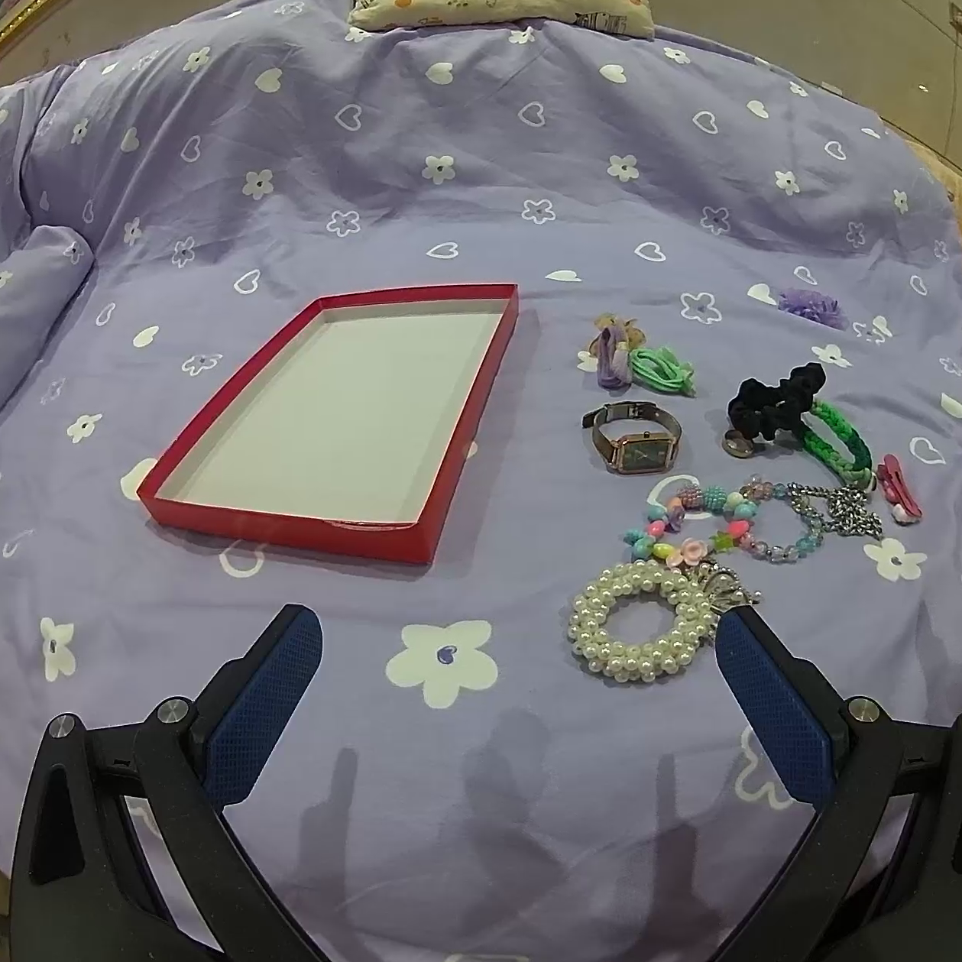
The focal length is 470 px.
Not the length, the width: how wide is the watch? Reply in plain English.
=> From the image, the width of the watch is estimated at 0.056 m.
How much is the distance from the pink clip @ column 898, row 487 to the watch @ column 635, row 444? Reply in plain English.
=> Going straight from the pink clip to the watch covers 0.195 m.
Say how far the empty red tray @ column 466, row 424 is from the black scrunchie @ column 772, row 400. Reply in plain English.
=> The segment joining the empty red tray and the black scrunchie has a length of 0.202 m.
